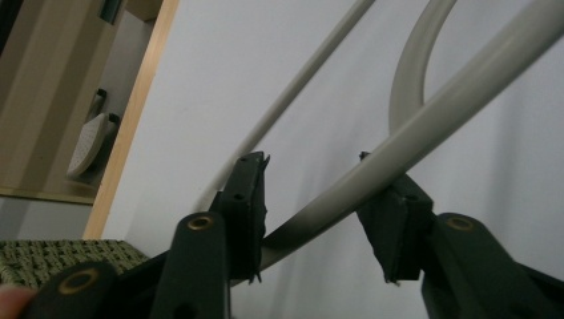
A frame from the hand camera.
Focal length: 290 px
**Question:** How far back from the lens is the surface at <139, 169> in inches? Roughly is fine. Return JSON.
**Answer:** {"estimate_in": 15}

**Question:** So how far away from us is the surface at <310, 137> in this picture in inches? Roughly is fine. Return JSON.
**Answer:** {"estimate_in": 9}

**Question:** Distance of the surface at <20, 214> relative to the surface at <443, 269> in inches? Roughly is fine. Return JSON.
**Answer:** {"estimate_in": 57}

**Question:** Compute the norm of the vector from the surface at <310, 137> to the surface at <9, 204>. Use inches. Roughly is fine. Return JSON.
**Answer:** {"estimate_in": 52}

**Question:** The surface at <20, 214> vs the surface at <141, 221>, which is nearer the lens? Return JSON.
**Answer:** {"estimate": "surface at <141, 221>"}

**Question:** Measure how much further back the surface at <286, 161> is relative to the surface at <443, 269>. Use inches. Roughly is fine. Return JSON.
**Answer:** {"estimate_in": 7}

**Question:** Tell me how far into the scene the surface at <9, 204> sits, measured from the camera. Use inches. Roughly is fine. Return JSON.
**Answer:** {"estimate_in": 41}

